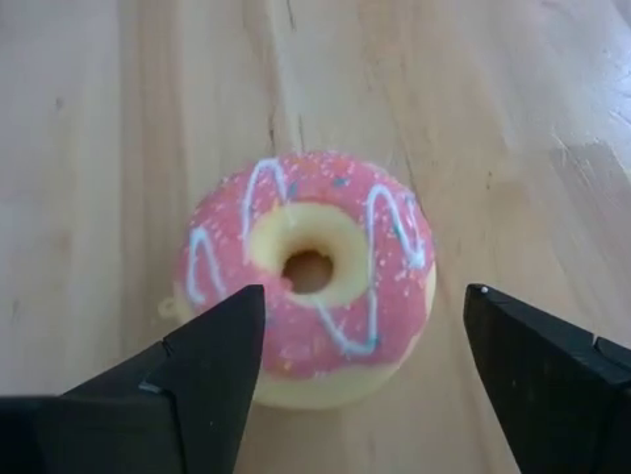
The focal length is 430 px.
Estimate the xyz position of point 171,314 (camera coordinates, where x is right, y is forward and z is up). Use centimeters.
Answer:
(-5.0, 15.1, -2.7)

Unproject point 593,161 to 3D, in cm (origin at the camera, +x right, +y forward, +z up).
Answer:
(11.6, 17.3, 3.2)

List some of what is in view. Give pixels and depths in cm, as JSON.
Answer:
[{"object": "large pink donut", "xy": [308, 269], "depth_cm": 14.4}]

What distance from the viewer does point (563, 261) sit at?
0.155 m

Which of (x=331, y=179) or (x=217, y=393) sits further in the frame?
(x=331, y=179)

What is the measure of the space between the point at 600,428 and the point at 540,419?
0.050ft

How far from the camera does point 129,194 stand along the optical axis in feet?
0.565

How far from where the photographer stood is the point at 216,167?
0.176 metres

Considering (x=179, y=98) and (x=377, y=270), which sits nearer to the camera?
(x=377, y=270)

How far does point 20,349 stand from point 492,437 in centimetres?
15.8

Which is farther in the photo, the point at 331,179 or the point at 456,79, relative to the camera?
the point at 456,79

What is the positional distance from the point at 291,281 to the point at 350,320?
1.25 inches

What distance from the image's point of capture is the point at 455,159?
0.573 ft

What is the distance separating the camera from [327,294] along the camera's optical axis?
0.125m

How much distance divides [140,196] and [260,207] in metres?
0.064

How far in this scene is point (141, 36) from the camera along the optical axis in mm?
209

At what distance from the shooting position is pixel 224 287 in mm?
123

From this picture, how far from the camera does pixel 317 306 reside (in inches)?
4.78
